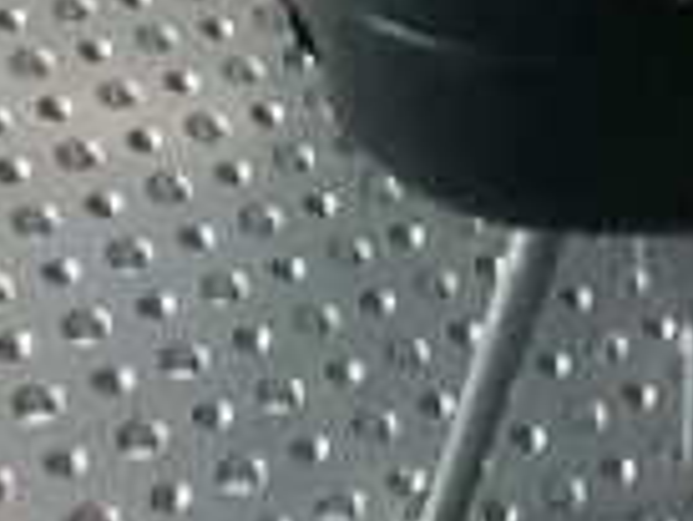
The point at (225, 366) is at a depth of 31.9 centimeters.
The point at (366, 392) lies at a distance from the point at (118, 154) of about 7.8 centimeters.
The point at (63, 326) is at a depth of 32.5 centimeters.
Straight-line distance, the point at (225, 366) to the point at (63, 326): 3.3 centimeters.
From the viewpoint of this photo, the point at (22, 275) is 32.8 centimeters away.
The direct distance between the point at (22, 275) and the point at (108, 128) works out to 4.3 centimeters.
